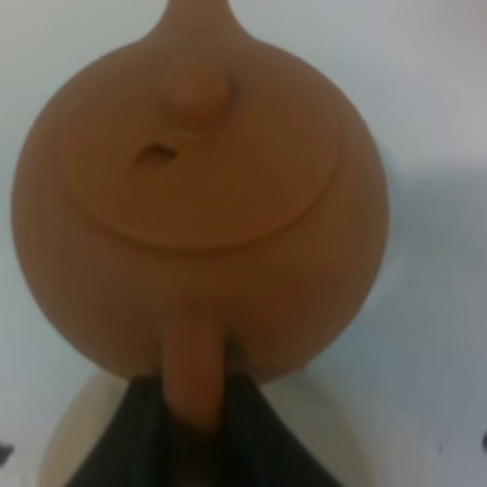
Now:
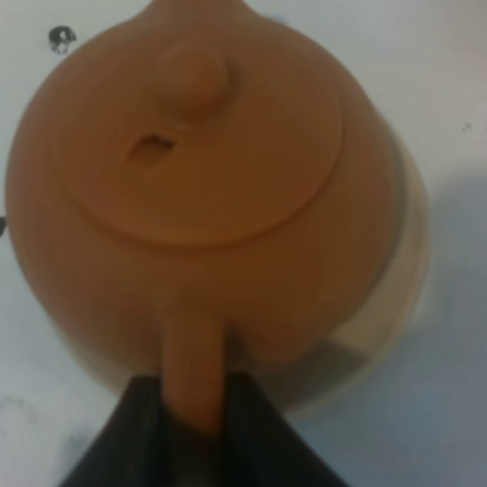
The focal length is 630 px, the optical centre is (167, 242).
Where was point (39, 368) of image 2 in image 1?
out of view
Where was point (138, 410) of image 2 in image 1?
on the gripper
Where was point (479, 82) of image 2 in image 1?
[439, 387]
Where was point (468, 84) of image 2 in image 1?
[430, 387]
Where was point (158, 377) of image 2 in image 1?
on the gripper
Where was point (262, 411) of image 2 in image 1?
on the gripper
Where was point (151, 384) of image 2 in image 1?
on the gripper
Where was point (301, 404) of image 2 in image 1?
out of view
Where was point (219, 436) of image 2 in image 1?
on the gripper
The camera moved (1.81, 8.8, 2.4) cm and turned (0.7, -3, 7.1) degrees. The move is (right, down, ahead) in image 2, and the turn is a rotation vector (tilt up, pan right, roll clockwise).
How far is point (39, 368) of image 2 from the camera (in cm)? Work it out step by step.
In image 1: out of view, so can't triangulate
Estimated depth: about 18.2 cm
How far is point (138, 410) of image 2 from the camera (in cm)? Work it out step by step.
In image 1: it moves with the camera, so can't triangulate
Estimated depth: about 10.0 cm
